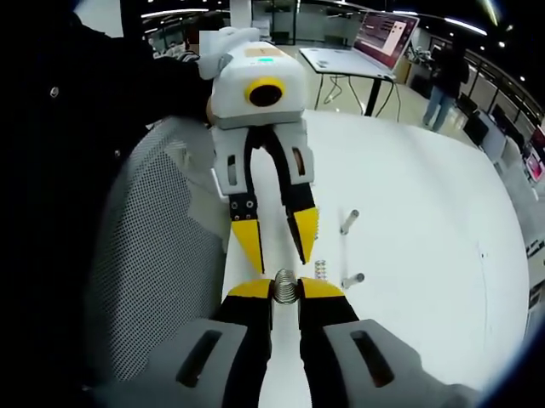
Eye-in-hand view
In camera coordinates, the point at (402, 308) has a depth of 19.6cm.
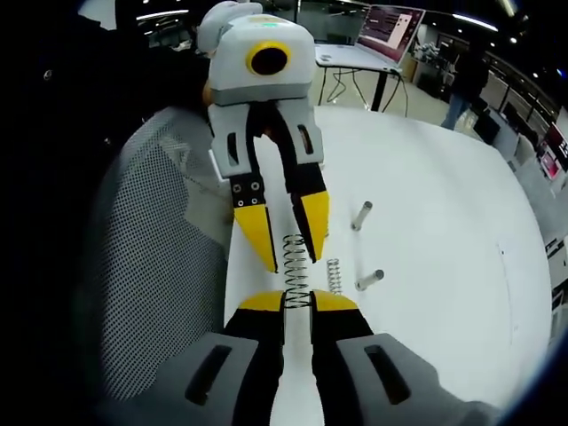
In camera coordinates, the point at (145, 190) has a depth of 16.9cm.
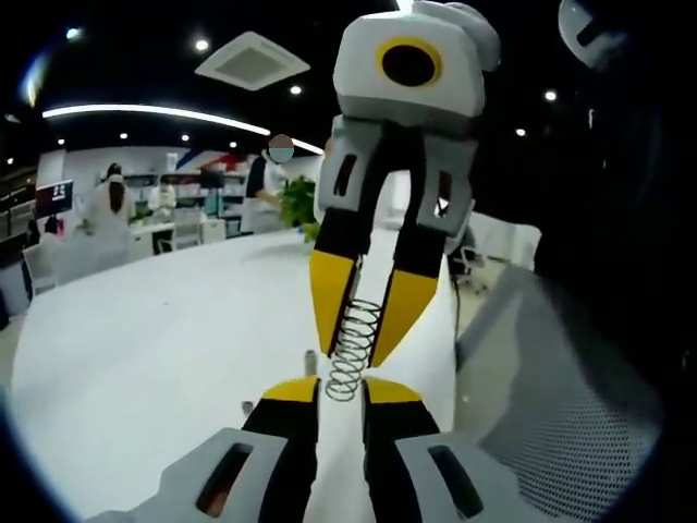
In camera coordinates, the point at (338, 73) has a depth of 8.5cm.
